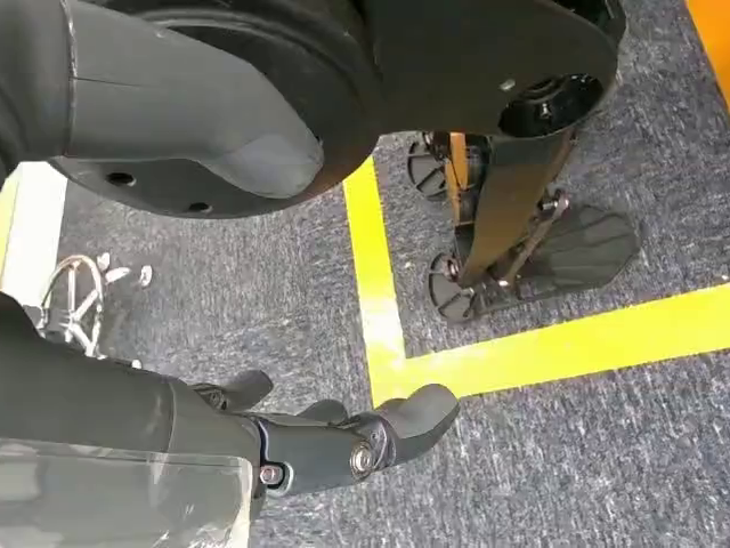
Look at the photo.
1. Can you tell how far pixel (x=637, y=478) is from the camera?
About 0.537 m.
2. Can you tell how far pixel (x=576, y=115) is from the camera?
About 0.267 m.
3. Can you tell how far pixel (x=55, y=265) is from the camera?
About 1.235 m.
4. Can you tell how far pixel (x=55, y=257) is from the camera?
About 1.244 m.
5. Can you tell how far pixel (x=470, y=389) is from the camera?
About 0.654 m.
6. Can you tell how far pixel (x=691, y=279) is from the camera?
About 0.546 m.
